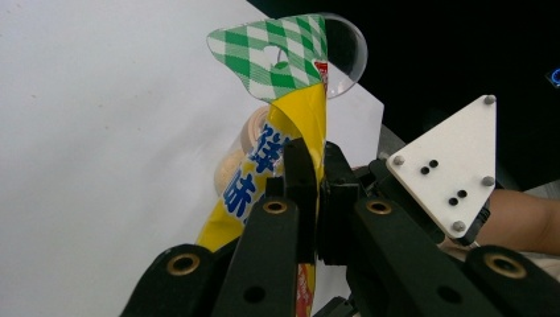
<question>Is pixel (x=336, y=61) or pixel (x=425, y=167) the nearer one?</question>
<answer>pixel (x=425, y=167)</answer>
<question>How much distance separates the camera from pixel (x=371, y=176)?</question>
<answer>21.4 cm</answer>
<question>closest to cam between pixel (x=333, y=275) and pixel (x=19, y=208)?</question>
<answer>pixel (x=19, y=208)</answer>
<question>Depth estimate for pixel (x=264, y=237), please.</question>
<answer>6.3 cm</answer>
